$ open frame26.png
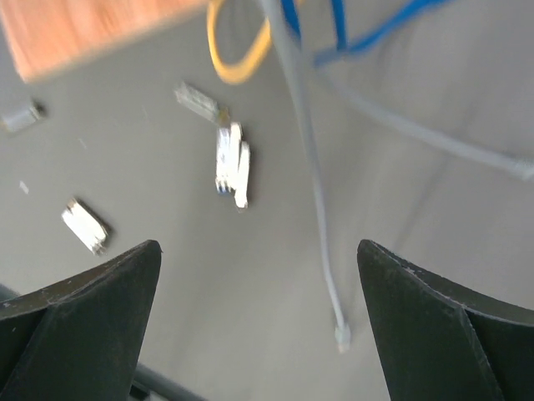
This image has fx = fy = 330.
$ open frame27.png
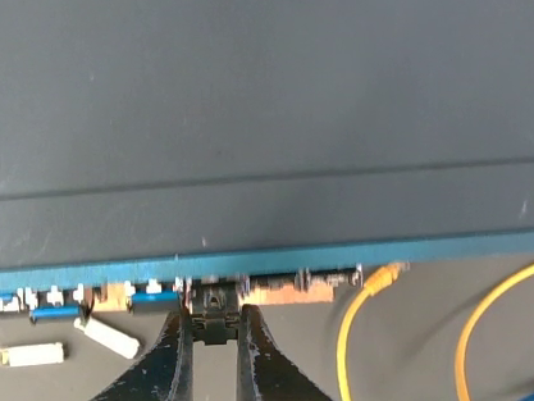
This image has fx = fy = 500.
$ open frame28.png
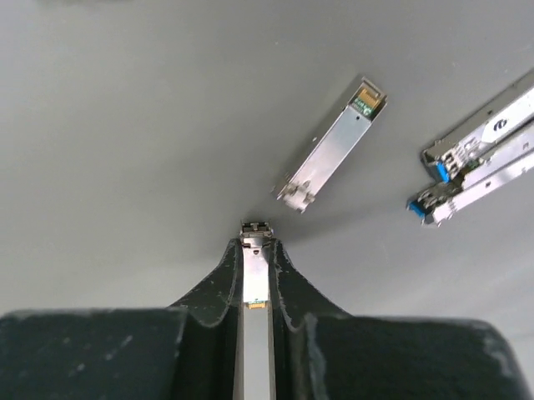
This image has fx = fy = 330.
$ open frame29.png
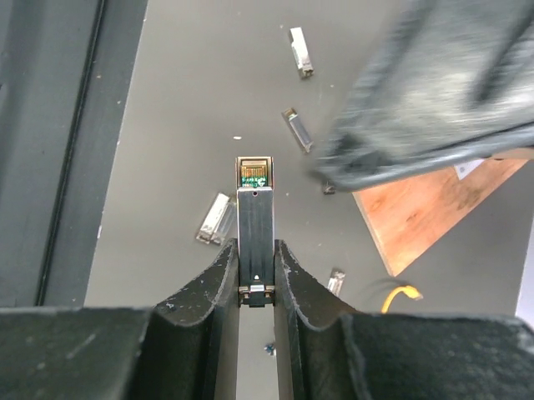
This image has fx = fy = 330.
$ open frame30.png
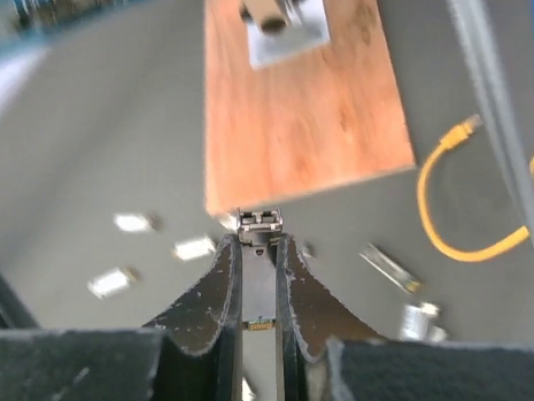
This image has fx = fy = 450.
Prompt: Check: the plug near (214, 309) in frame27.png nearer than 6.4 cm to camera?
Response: no

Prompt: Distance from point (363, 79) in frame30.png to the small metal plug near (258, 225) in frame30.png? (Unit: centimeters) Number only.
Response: 36.6

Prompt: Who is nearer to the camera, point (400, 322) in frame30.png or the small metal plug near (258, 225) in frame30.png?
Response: small metal plug near (258, 225) in frame30.png

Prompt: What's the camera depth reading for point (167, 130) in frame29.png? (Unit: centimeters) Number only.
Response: 33.7

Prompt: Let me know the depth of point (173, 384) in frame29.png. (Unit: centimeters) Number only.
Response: 4.2

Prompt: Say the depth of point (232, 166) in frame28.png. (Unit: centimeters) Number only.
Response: 13.2

